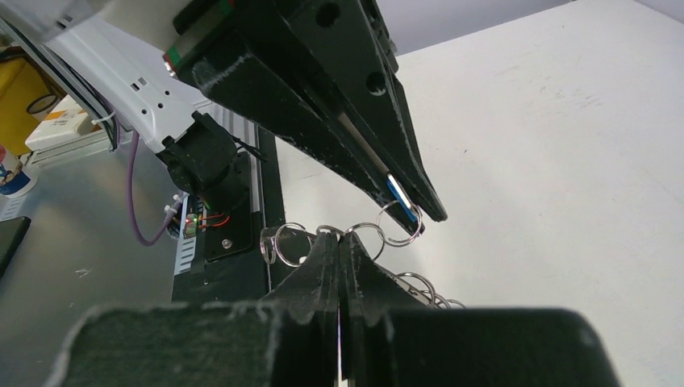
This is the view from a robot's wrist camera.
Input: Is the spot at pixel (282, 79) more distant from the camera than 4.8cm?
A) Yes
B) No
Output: A)
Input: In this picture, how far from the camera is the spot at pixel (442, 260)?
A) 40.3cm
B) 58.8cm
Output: A)
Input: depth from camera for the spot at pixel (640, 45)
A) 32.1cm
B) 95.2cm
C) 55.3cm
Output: C)
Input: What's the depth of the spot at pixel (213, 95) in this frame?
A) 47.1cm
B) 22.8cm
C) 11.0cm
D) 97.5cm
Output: C)
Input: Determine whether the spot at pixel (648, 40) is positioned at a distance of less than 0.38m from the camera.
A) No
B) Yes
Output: A)
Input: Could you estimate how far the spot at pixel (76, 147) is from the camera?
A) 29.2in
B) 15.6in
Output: A)
